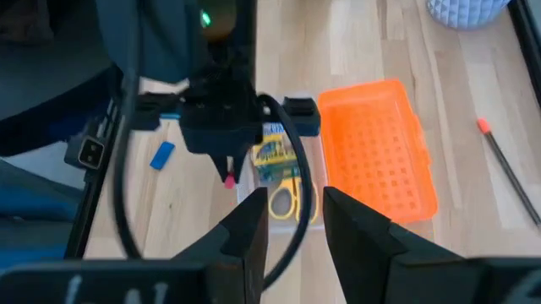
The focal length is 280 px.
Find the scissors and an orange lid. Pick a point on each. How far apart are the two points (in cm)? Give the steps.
Scissors: at (290, 188), depth: about 41.4 cm
Orange lid: at (374, 147), depth: about 42.7 cm
Difference across the image: about 14.7 cm
Depth difference = 42.7 - 41.4 = 1.3 cm
Distance = sqrt(difference across the image^2 + depth difference^2) = sqrt(14.7^2 + 1.3^2) = 14.8 cm
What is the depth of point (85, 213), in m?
0.433
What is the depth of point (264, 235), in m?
0.086
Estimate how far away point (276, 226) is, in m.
0.393
